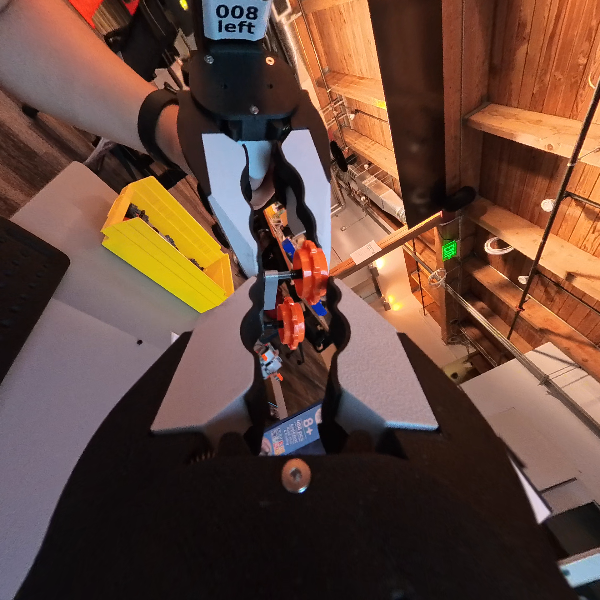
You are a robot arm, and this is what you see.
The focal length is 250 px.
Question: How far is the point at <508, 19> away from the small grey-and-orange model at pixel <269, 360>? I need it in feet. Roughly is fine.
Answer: Approximately 12 feet.

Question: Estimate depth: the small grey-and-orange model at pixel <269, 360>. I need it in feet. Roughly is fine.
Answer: Approximately 2 feet.

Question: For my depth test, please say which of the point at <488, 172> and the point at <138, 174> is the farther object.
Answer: The point at <488, 172>.

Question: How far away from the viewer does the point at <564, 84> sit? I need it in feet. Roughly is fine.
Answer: Approximately 7 feet.

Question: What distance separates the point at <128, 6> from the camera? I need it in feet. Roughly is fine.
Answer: Approximately 12 feet.

